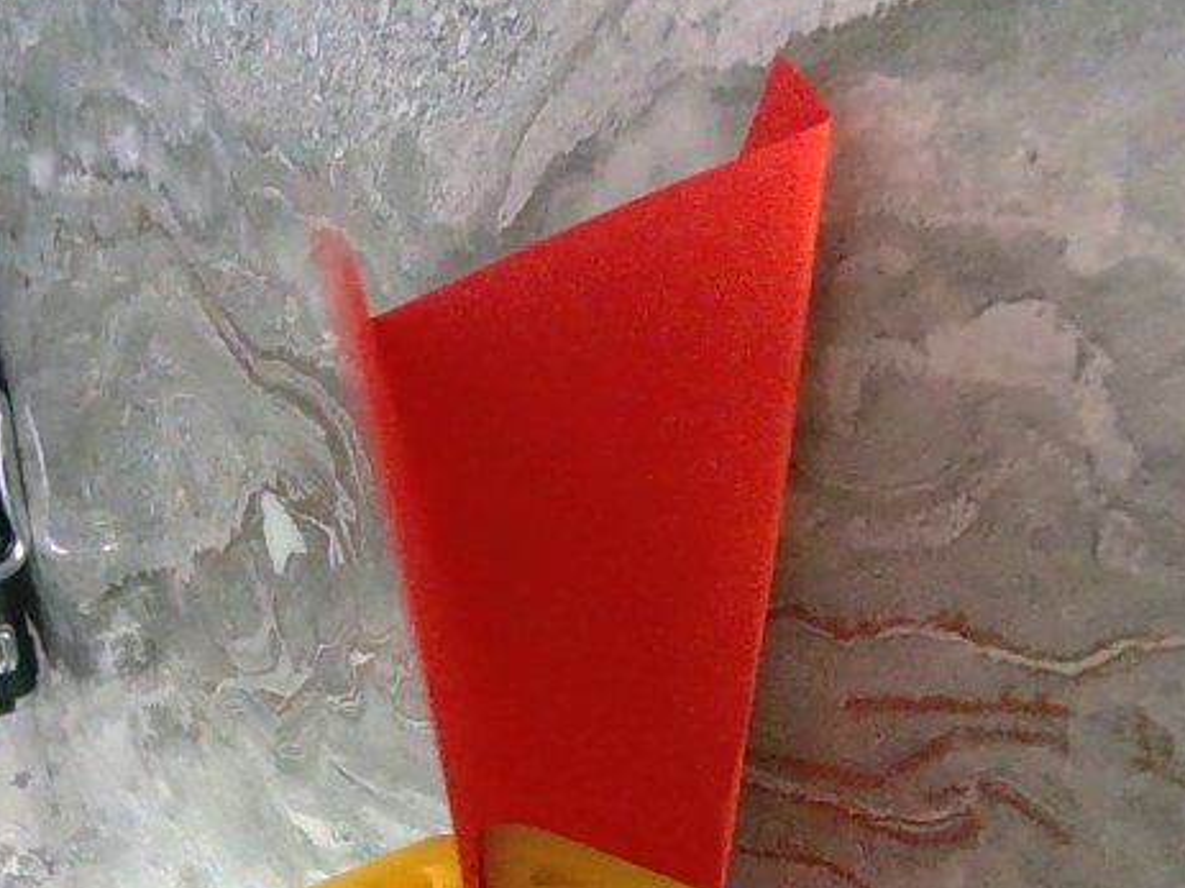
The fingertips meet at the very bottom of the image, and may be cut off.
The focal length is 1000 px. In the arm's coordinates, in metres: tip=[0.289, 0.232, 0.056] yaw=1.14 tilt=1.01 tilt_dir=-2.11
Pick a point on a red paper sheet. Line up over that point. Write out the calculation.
Red paper sheet: pixel (610, 525)
Where the gripper would land: (745, 756)
Offset right in the image ≈ -0.017 m
Offset up in the image ≈ 0.023 m
Image right, in the arm's axes = (cos(yaw), sin(yaw)) = (cos(1.14), sin(1.14)) = (0.418, 0.909)
Image up, in the arm's axes = (-sin(yaw), cos(yaw)) = (-0.909, 0.418)
Move = offset right × image right + offset up × image up = -0.017 × (0.418, 0.909) + 0.023 × (-0.909, 0.418) = (-0.028, -0.006) m
Goal = tip + move = (0.289, 0.232) + (-0.028, -0.006) = (0.261, 0.226) m
Length of the move = √((-0.028)² + (-0.006)²) = 0.029 m
Already lined up (within 0.02 m)? 0.029 ≥ 0.02, so no
